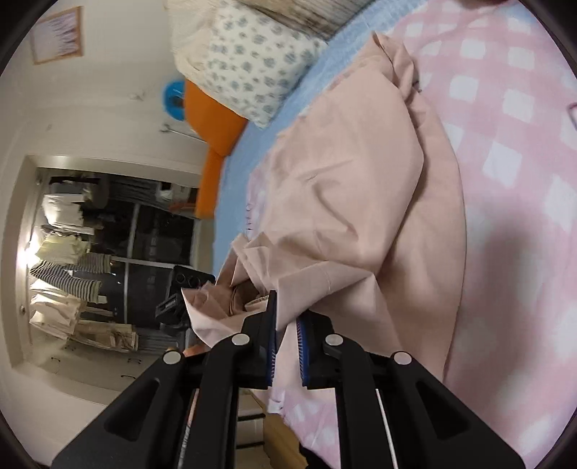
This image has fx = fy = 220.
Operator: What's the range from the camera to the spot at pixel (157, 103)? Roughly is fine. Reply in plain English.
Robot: In this image, the depth of the spot at pixel (157, 103) is roughly 119 cm.
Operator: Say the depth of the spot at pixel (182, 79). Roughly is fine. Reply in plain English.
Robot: The spot at pixel (182, 79) appears at a camera distance of 102 cm.
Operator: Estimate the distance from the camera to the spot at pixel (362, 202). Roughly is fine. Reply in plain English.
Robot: The spot at pixel (362, 202) appears at a camera distance of 20 cm.
